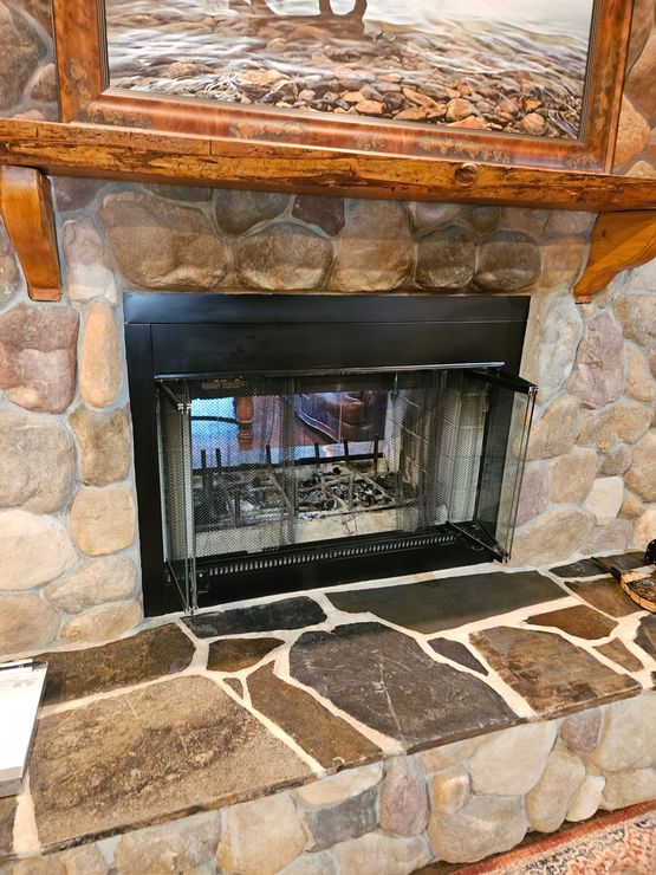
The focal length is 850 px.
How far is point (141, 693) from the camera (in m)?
1.988
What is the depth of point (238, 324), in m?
2.065
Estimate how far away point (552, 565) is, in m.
2.629
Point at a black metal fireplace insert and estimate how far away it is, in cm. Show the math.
Location: (323, 439)
Edges: (138, 464), (532, 407)
Span in the image = √((532 − 138)² + (464 − 407)²) = 398 px
Real span ≈ 108.4 cm
Distance = focal length × real span ÷ span in the image = 850 × 108.4 ÷ 398 = 231.5 cm
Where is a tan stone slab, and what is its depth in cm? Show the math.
Location: (150, 759)
Edges: (30, 780), (283, 743)
Span in the image = √((283 − 30)² + (780 − 743)²) = 256 px
Real span ≈ 54.7 cm
Distance = focal length × real span ÷ span in the image = 850 × 54.7 ÷ 256 = 181.6 cm
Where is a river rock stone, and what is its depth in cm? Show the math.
Location: (162, 242)
Edges: (101, 208), (222, 276)
Span in the image = √((222 − 101)² + (276 − 208)²) = 139 px
Real span ≈ 31.5 cm
Distance = focal length × real span ÷ span in the image = 850 × 31.5 ÷ 139 = 192.6 cm
